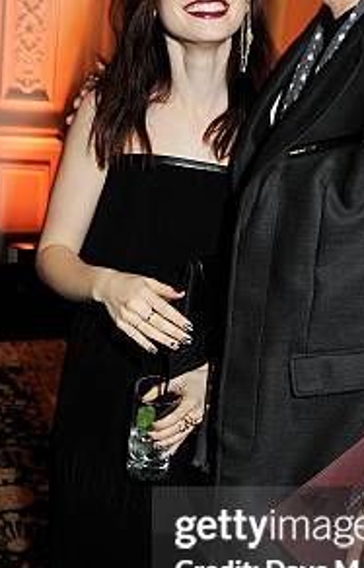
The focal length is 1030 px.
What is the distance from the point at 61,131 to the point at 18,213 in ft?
1.70

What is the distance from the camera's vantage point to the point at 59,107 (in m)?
5.68

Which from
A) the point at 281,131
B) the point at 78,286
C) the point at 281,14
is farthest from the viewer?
the point at 281,14

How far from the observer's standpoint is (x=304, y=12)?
551 centimetres

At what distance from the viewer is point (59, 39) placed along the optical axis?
555cm

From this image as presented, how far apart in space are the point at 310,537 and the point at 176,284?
1.52 ft

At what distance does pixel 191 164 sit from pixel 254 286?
1.23 ft

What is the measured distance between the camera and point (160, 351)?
1.57 metres

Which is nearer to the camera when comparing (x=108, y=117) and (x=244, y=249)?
(x=244, y=249)

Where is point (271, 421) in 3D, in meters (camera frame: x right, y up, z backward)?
(0.13, -0.19, -1.44)

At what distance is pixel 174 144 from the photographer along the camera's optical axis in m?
1.74

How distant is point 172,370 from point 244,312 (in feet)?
0.68

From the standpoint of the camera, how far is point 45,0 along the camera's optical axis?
549 centimetres

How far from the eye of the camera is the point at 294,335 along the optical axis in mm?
1404

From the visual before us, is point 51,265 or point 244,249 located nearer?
point 244,249

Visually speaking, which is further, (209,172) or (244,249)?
(209,172)

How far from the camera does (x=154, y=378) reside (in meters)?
1.60

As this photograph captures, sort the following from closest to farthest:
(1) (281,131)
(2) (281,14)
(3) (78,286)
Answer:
(1) (281,131), (3) (78,286), (2) (281,14)

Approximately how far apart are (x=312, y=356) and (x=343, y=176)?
0.25 m

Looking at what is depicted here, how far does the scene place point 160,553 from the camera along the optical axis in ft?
5.87

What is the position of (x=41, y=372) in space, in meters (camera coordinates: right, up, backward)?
(-0.58, -0.37, -4.29)

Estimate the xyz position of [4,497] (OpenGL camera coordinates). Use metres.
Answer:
(-0.55, -0.66, -3.19)

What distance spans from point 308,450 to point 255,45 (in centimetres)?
73
